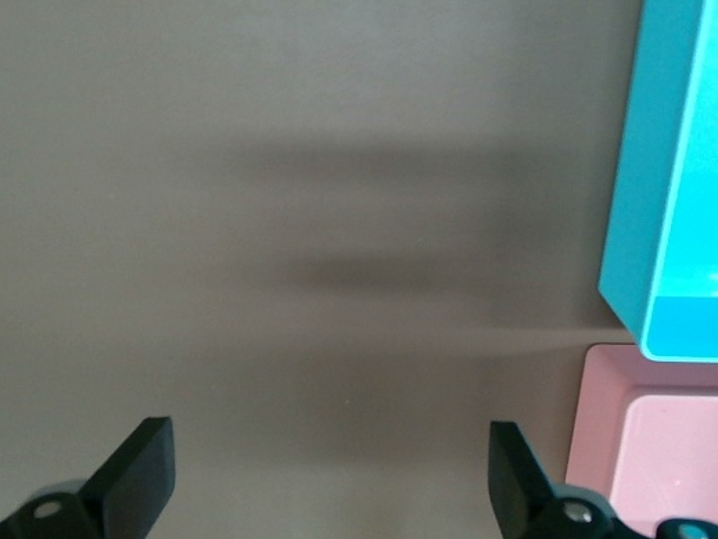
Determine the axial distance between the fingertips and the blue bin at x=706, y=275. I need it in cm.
31.8
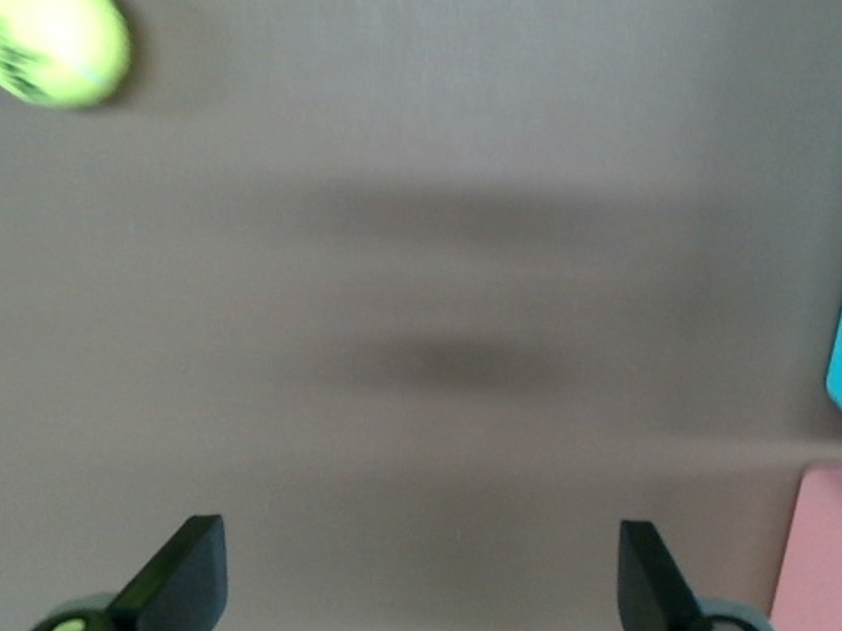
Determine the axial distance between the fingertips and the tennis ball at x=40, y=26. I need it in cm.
17.3
